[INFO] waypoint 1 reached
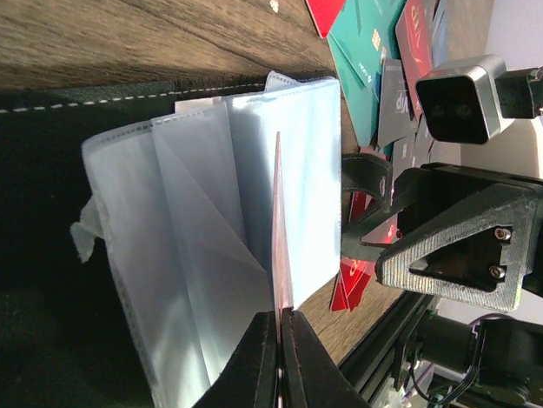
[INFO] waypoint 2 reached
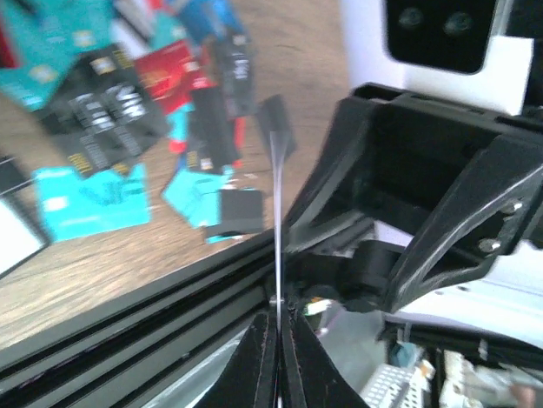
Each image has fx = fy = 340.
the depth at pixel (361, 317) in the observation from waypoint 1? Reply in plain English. 0.269 m, roughly.
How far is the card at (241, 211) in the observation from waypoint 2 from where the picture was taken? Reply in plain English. 0.414 m.
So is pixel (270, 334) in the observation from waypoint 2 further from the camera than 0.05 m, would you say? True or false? True
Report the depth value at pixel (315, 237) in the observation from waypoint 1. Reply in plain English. Maybe 0.146 m.
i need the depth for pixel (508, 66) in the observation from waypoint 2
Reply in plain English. About 0.136 m from the camera.
